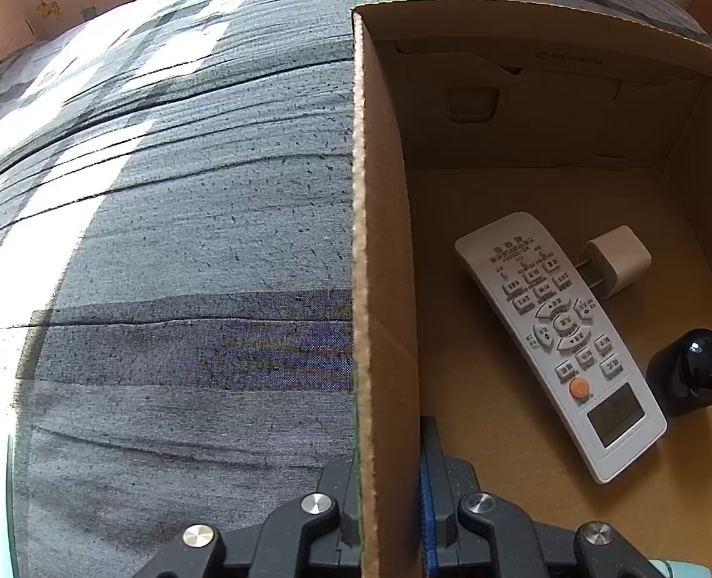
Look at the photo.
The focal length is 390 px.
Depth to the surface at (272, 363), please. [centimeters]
18.0 centimeters
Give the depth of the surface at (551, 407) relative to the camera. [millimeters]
154 millimeters
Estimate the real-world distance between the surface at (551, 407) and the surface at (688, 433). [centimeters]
8.7 centimeters
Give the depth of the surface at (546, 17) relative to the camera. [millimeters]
135 millimeters
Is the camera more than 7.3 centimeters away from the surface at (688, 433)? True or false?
true
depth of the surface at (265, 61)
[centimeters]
34.4 centimeters
